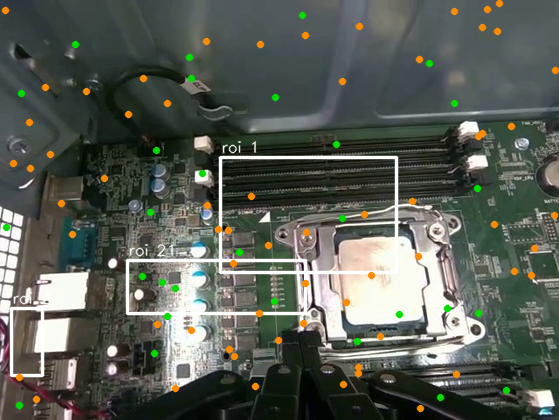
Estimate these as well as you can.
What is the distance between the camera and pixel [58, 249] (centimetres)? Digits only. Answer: 17.4
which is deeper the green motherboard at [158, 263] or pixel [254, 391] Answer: green motherboard at [158, 263]
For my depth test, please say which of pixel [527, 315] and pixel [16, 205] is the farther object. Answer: pixel [527, 315]
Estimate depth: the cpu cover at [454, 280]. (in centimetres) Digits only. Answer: 17.7
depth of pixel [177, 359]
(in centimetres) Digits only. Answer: 17.2
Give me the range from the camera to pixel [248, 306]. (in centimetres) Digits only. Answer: 17.6
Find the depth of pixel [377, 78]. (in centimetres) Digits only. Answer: 17.0
